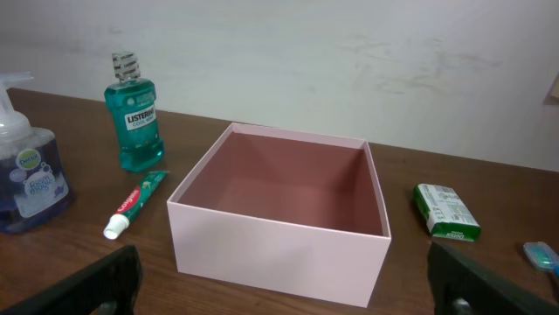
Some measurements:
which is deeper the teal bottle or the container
The teal bottle
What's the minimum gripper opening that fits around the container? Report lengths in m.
0.192 m
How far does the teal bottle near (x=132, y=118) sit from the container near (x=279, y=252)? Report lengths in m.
0.301 m
